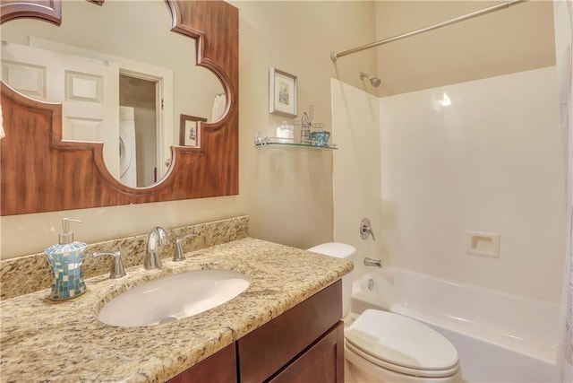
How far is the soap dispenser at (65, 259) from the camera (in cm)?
65.7
